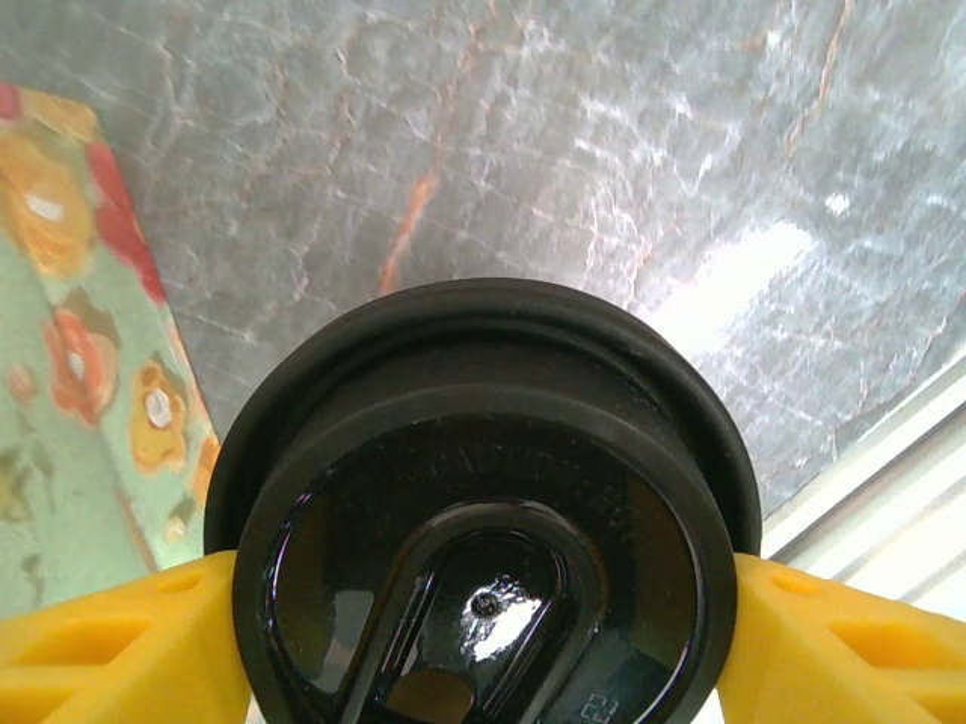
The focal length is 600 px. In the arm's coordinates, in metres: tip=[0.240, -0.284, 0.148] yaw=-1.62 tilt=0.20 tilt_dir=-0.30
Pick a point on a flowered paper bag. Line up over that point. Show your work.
Flowered paper bag: at (61, 302)
Where the gripper would land: (483, 582)
Gap right in the picture ≈ -0.111 m
Gap up in the picture ≈ 0.035 m
Picture right, in the arm's axes = (cos(yaw), sin(yaw)) = (cos(-1.62), sin(-1.62)) = (-0.049, -0.999)
Picture up, in the arm's axes = (-sin(yaw), cos(yaw)) = (0.999, -0.049)
Move = gap right × picture right + gap up × picture up = -0.111 × (-0.049, -0.999) + 0.035 × (0.999, -0.049) = (0.040, 0.109) m
Goal = tip + move = (0.240, -0.284) + (0.040, 0.109) = (0.280, -0.175) m
Length of the move = √(0.040² + 0.109²) = 0.116 m
Lined up to begin with (within 0.02 m)? 0.116 ≥ 0.02, so no
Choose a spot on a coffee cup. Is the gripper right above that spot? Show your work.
Coffee cup: at (483, 498)
Where the gripper would land: (483, 582)
Gap right in the picture ≈ 0.000 m
Gap up in the picture ≈ 0.018 m
Picture right, in the arm's axes = (cos(yaw), sin(yaw)) = (cos(-1.62), sin(-1.62)) = (-0.049, -0.999)
Picture up, in the arm's axes = (-sin(yaw), cos(yaw)) = (0.999, -0.049)
Move = gap right × picture right + gap up × picture up = 0.000 × (-0.049, -0.999) + 0.018 × (0.999, -0.049) = (0.018, -0.001) m
Goal = tip + move = (0.240, -0.284) + (0.018, -0.001) = (0.258, -0.285) m
Length of the move = √(0.018² + (-0.001)²) = 0.018 m
Lined up (within 0.02 m)? 0.018 < 0.02, so yes
